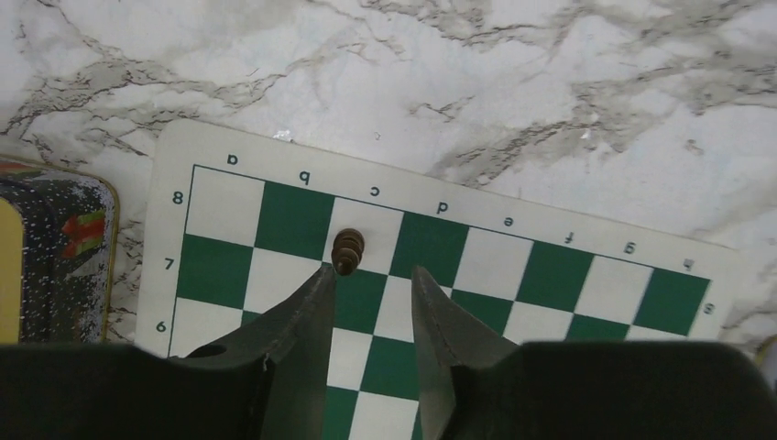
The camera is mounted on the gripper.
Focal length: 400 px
Prompt: Please report the distance between the fingertips and the board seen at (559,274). Round it.
Response: About 0.13 m.

